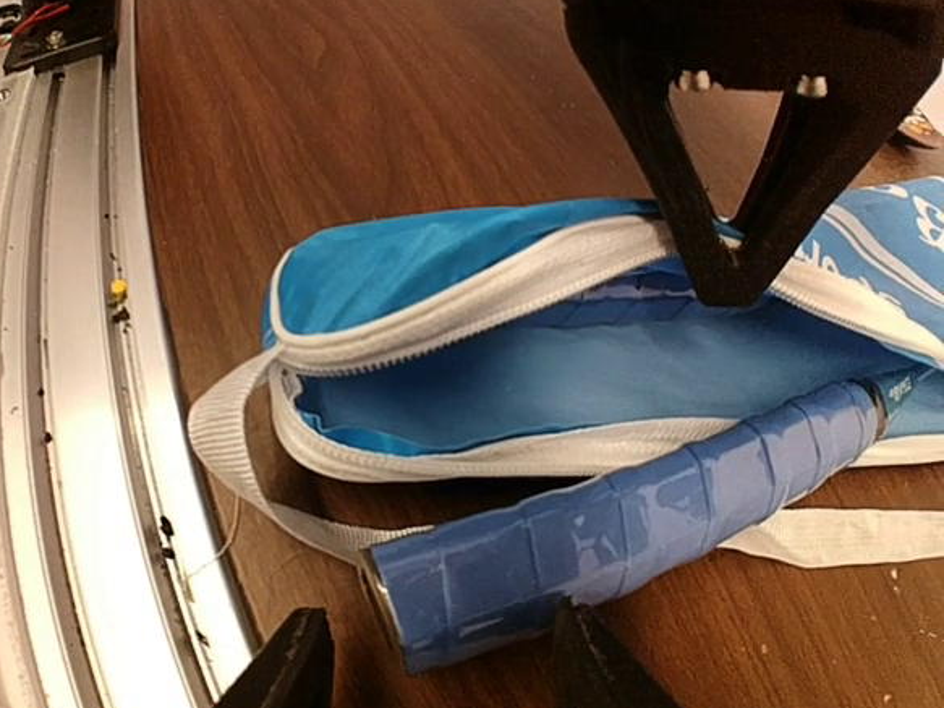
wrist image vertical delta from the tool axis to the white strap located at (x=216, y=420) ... up by 30mm
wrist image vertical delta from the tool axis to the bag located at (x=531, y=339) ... up by 23mm
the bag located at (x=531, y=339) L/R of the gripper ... right
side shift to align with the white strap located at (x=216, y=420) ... left by 46mm
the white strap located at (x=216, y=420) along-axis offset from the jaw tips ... 26mm
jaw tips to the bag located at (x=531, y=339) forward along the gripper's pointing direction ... 83mm
